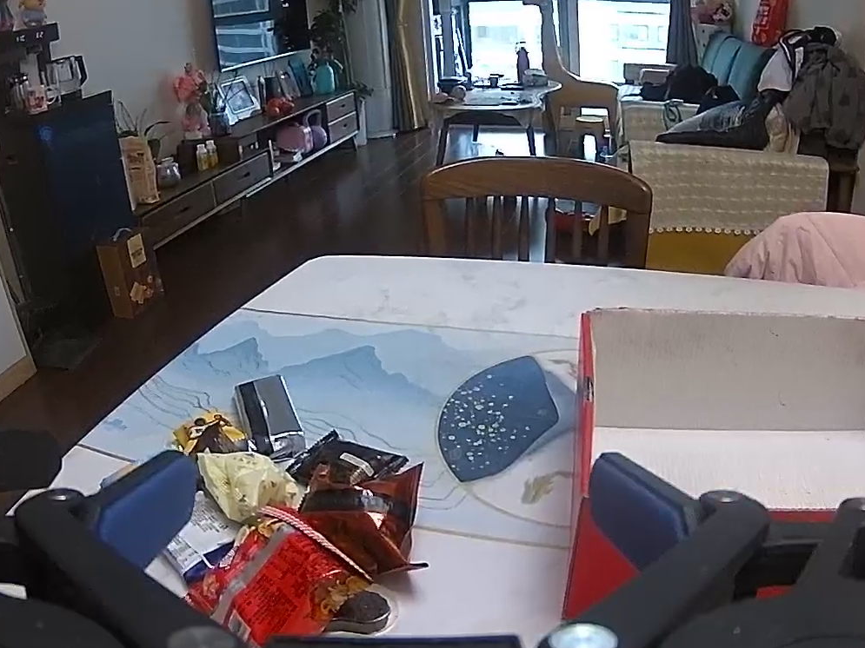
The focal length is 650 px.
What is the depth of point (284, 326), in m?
0.74
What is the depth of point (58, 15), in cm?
239.2
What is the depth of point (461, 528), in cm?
44.0
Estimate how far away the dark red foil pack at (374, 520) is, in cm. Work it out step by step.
Real size ≈ 7.2 cm
Edges: (303, 520), (414, 520)
Size in pixels = 414 - 303 = 111 px
Distance from the camera = focal length * real size / size in pixels = 650 * 7.2 / 111 = 42.2 cm
